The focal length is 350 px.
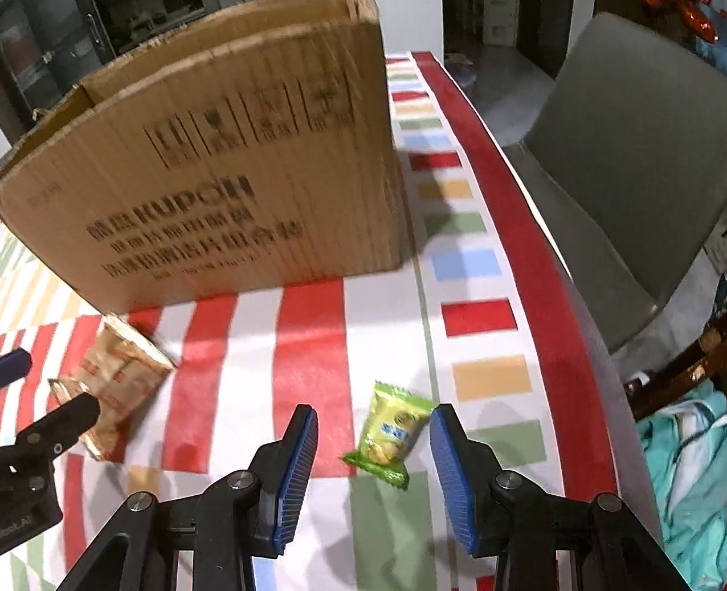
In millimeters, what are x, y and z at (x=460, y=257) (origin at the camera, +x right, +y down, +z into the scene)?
(60, -24, 214)

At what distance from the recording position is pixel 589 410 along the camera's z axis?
149mm

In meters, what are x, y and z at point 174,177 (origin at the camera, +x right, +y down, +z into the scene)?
(-0.083, -0.053, 0.132)

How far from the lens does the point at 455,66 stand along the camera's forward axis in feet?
5.020

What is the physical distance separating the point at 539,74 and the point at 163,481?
3.027 meters

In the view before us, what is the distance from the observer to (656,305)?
15.63 inches

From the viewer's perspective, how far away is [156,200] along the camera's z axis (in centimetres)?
14.1

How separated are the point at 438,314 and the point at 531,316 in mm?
55

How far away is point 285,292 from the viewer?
0.708 feet

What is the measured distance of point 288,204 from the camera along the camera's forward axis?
0.513 ft

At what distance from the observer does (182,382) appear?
0.621ft

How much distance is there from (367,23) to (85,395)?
19.4 cm

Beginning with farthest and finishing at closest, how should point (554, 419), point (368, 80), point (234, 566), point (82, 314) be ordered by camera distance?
point (82, 314), point (554, 419), point (368, 80), point (234, 566)

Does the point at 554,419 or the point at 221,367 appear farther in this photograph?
the point at 221,367

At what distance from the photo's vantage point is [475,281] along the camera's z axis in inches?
7.96

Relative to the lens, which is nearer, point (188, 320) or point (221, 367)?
point (221, 367)

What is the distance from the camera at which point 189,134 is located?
115 millimetres

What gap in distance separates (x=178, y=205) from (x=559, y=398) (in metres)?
0.211

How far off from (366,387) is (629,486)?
0.153 meters

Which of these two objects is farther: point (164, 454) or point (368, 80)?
point (164, 454)

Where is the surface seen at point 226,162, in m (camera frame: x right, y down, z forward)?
(-0.057, -0.056, 0.131)

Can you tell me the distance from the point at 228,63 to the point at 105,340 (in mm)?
182

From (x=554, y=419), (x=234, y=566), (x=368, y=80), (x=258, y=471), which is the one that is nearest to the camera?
(x=234, y=566)
